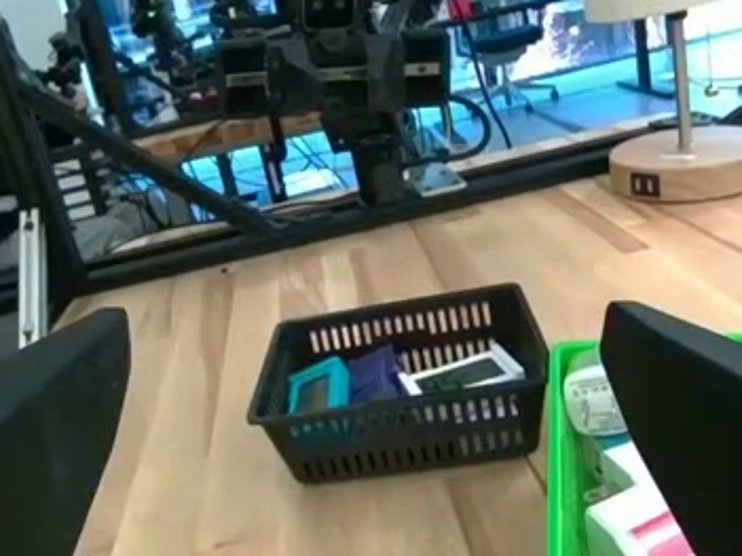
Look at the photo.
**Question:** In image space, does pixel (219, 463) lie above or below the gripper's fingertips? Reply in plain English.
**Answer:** In the picture, pixel (219, 463) is below the gripper's fingertips.

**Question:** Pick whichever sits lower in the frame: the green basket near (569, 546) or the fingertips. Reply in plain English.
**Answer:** In the frame, the green basket near (569, 546) appears lower than the fingertips.

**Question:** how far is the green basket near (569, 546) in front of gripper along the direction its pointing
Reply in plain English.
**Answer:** 9.2 cm in the pointing direction.

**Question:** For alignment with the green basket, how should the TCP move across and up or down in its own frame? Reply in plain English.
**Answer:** 7.8 cm to the right and 13.6 cm down, then it's aligned.

